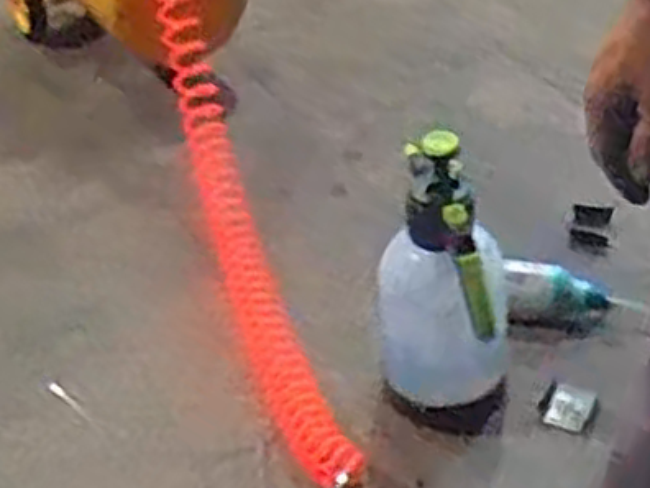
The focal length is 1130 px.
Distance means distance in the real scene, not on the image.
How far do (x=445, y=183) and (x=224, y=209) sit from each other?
439 millimetres

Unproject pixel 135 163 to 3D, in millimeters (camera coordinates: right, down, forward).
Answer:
(-294, -125, 1802)

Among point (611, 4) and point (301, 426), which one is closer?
point (301, 426)

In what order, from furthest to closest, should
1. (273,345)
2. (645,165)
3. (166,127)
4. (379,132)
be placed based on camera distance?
(379,132) > (166,127) > (273,345) > (645,165)

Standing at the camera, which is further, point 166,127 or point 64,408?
point 166,127

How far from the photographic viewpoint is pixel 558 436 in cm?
121.7

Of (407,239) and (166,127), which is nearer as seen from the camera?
(407,239)

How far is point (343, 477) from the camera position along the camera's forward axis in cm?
115.6

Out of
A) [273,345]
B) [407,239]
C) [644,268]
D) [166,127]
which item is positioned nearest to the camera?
[407,239]

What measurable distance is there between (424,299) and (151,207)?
73.6 cm

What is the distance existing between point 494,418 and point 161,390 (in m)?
0.397

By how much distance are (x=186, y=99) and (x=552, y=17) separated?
3.140 ft

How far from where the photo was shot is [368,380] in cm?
130.9

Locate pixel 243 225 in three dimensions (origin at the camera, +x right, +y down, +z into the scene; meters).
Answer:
(-0.104, -0.023, 1.473)

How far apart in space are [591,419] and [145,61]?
41.61 inches

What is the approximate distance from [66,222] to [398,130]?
61.9 centimetres

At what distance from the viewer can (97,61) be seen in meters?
1.895

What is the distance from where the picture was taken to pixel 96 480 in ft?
4.091

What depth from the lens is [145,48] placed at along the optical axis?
1951 millimetres

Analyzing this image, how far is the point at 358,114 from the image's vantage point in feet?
6.681

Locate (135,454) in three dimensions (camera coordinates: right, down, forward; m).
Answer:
(-0.212, 0.236, 1.290)

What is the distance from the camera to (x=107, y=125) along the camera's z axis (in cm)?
183.0

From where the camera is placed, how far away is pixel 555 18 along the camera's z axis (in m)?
2.238
